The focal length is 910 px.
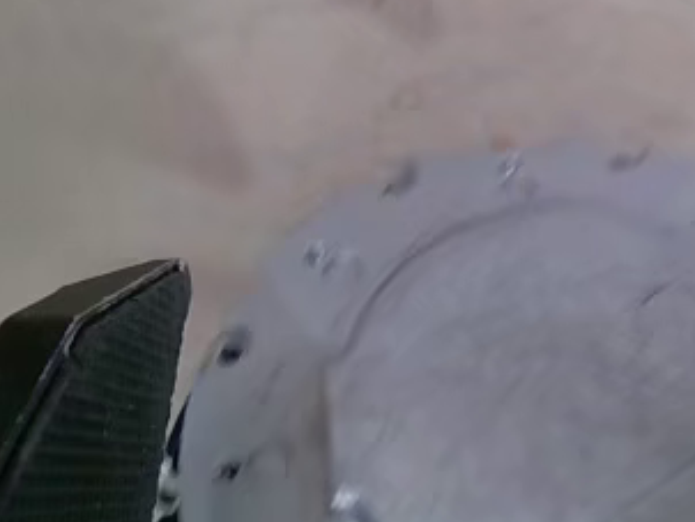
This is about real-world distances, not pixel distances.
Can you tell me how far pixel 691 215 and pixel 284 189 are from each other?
0.255ft

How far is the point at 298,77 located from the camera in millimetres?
177

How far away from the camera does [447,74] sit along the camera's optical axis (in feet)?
0.569

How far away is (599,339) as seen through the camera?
0.104 metres

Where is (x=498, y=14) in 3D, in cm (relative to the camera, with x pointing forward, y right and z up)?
(18.0, 3.1, 5.0)

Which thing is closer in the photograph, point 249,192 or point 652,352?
point 652,352

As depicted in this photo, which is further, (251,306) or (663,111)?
(663,111)

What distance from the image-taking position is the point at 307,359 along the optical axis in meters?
0.110

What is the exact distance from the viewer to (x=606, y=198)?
0.111 meters

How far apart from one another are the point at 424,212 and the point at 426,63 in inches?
2.62

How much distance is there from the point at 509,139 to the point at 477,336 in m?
0.067

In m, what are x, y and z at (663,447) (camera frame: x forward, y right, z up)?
(0.090, 0.032, -0.019)

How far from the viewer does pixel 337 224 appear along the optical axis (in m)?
0.120

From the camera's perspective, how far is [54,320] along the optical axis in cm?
7.8

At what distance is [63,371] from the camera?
7.3 cm

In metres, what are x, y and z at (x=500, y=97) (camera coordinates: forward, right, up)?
(0.169, 0.029, 0.031)

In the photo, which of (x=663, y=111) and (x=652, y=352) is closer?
(x=652, y=352)

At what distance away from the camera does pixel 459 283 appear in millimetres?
111

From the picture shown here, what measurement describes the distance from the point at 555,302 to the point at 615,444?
2.1 cm

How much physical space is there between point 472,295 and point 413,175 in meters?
0.019
